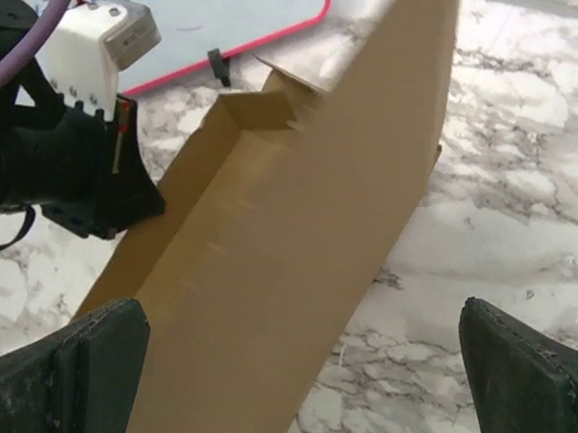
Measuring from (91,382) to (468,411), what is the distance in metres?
0.354

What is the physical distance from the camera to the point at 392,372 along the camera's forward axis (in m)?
0.430

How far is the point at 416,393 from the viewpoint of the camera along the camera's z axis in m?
0.417

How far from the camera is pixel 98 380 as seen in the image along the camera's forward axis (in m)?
0.119

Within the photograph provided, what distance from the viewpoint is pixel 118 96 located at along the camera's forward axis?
36.4 cm

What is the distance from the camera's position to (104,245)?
57.2 cm

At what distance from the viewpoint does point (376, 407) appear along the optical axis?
16.58 inches

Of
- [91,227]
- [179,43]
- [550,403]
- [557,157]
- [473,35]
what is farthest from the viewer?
[179,43]

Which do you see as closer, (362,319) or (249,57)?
(362,319)

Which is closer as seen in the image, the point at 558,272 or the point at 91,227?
the point at 91,227

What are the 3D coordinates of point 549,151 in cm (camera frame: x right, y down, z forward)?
(23.3, -5.8, 47.6)

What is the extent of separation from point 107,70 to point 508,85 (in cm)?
36.8

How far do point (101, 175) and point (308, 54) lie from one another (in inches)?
12.80

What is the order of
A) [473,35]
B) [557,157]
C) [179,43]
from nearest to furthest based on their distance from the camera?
[557,157] → [473,35] → [179,43]

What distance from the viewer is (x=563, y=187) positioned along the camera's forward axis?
0.457 m

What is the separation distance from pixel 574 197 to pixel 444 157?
0.118 metres

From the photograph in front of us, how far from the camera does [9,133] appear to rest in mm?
315

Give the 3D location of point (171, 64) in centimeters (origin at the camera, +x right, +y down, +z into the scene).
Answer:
(-12.8, -16.7, 61.6)

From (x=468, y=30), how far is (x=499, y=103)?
0.100 m

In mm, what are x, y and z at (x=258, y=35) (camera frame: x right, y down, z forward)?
(-32, -195, 601)

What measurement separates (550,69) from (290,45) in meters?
0.277

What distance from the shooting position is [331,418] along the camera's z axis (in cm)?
42.8

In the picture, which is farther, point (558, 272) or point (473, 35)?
point (473, 35)
